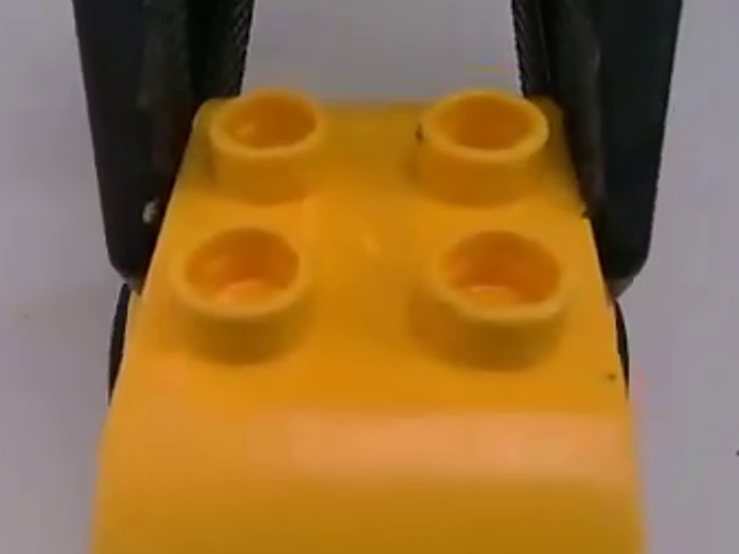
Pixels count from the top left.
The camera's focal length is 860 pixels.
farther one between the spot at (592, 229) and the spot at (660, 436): the spot at (660, 436)
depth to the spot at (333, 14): 197 mm
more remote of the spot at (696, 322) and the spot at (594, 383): the spot at (696, 322)
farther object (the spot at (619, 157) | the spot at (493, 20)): the spot at (493, 20)
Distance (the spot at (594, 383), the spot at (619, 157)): 22 mm
